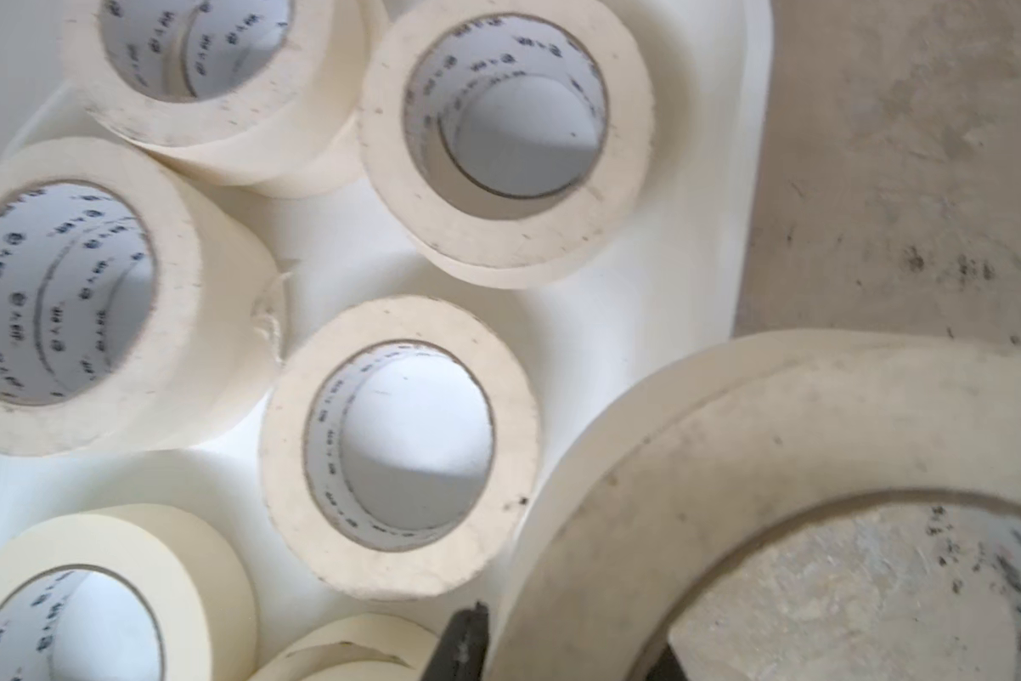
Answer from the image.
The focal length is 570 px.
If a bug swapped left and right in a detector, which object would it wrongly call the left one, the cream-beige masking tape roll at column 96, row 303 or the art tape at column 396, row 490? the art tape
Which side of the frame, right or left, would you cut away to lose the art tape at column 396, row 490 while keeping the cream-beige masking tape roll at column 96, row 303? right
